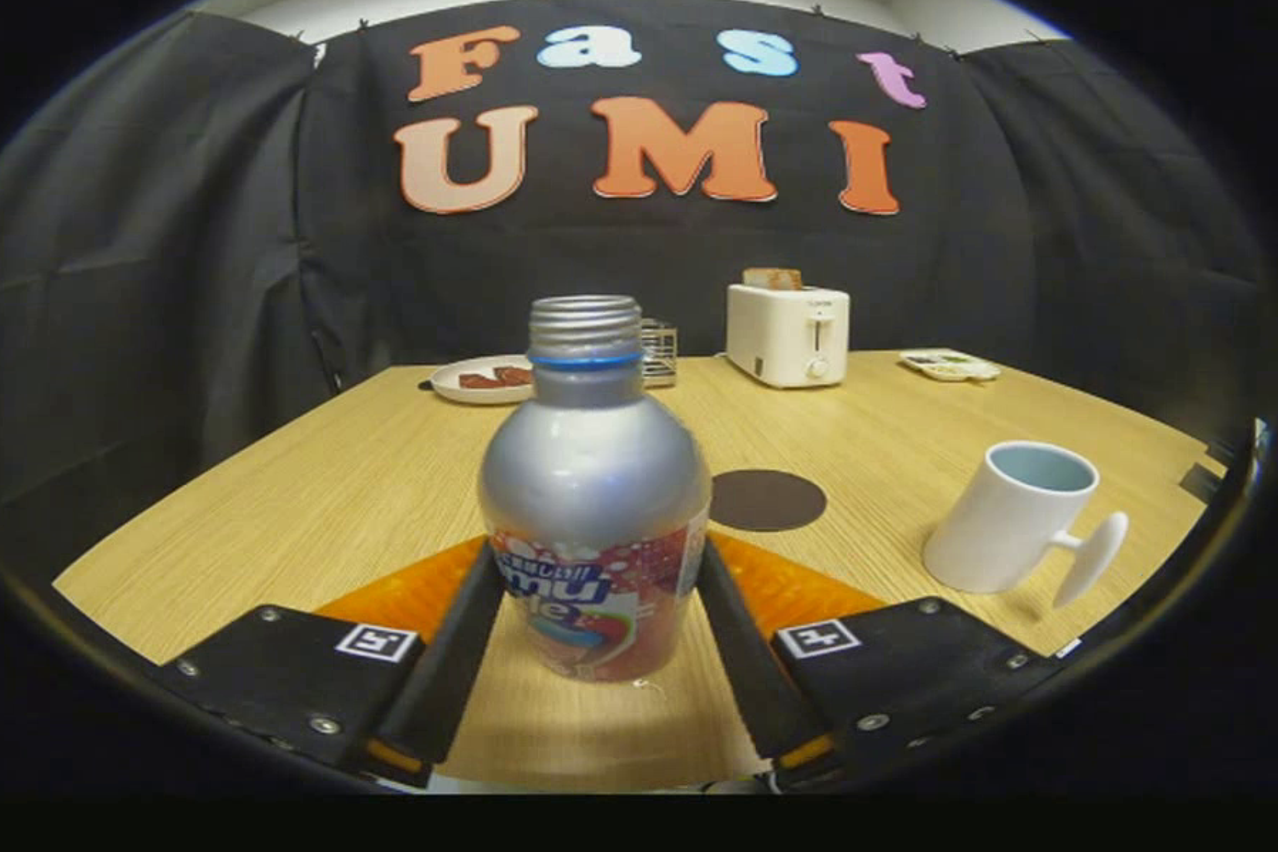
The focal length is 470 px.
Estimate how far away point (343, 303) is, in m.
0.796
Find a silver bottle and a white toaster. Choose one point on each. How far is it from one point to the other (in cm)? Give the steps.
Silver bottle: pixel (595, 517), depth ≈ 10.5 cm
White toaster: pixel (787, 334), depth ≈ 52.1 cm
Difference across the image ≈ 26.2 cm
Depth difference = 52.1 − 10.5 = 41.6 cm
Distance = √(difference across the image² + depth difference²) = √(26.2² + 41.6²) = 49.2 cm
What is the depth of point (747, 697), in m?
0.073
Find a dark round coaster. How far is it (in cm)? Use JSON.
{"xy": [767, 499], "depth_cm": 27.0}
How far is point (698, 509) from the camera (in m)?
0.117
